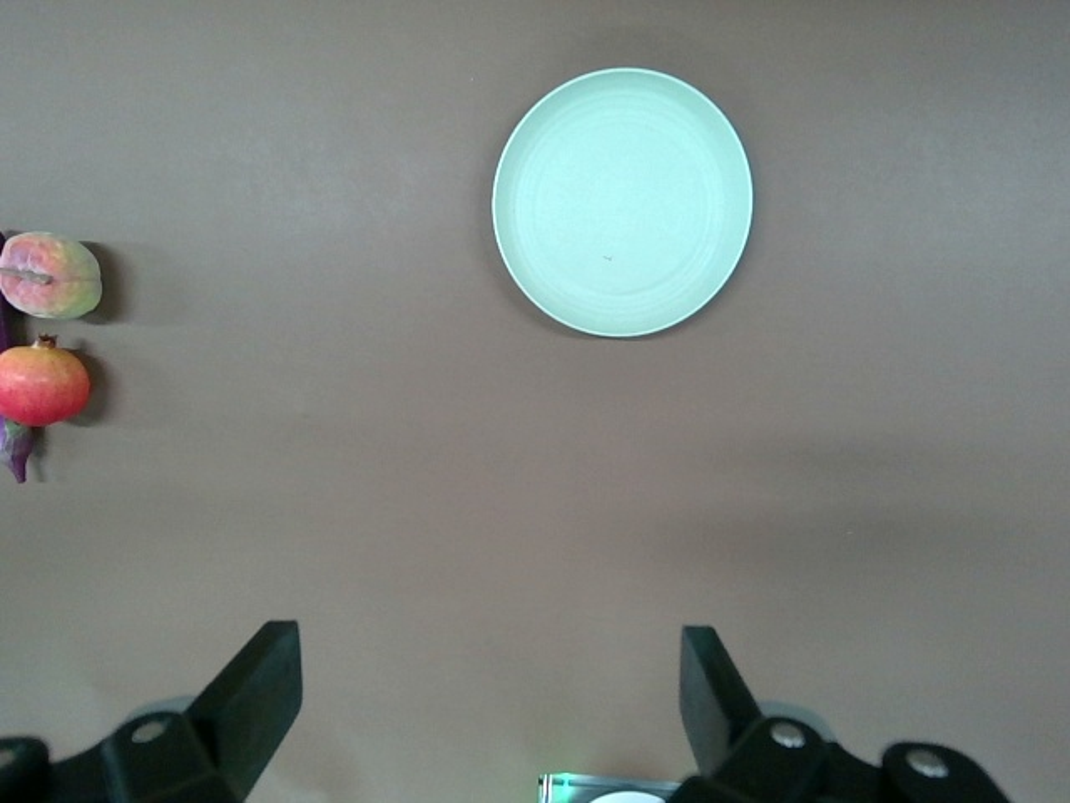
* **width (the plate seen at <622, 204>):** 23 cm
